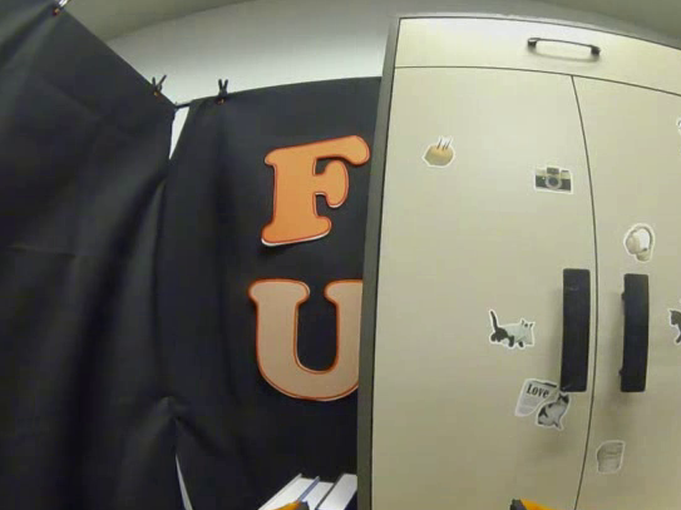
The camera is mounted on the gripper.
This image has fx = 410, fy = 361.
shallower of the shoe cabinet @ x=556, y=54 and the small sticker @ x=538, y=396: the small sticker
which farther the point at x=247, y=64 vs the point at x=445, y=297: the point at x=247, y=64
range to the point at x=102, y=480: 66 centimeters
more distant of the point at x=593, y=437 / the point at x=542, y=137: the point at x=542, y=137
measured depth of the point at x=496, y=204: 45 centimeters
